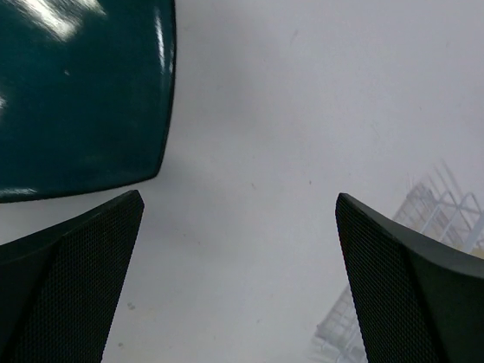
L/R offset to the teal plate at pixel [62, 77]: left by 12.1cm
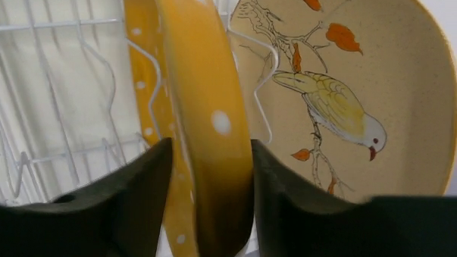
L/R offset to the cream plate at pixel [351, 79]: right by 8.5cm
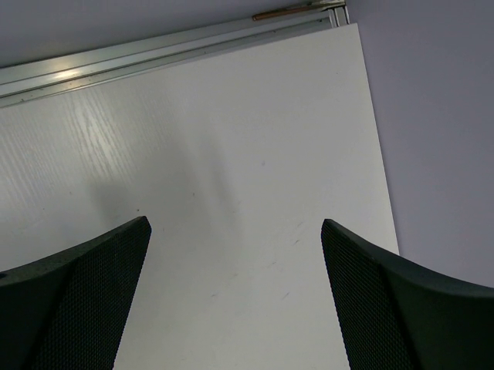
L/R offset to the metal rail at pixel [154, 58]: left by 10.6cm
